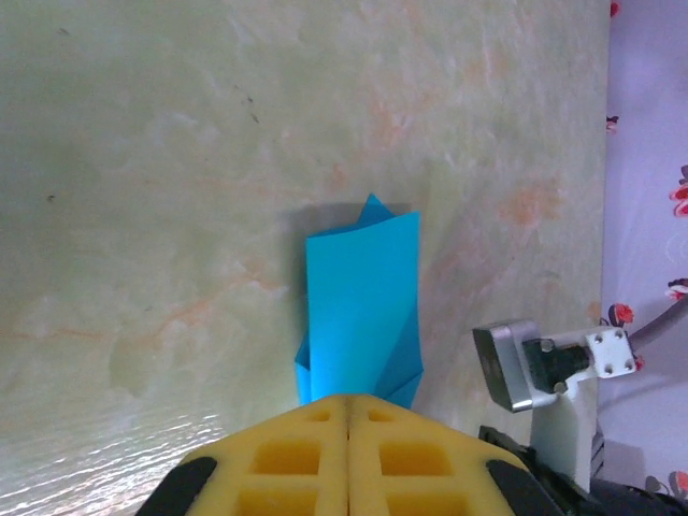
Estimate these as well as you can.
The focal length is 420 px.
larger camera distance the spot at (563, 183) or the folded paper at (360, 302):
The spot at (563, 183)
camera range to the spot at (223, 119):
16cm
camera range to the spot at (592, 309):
59cm
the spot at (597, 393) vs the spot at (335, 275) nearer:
The spot at (335, 275)
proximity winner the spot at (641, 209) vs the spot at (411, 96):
The spot at (411, 96)
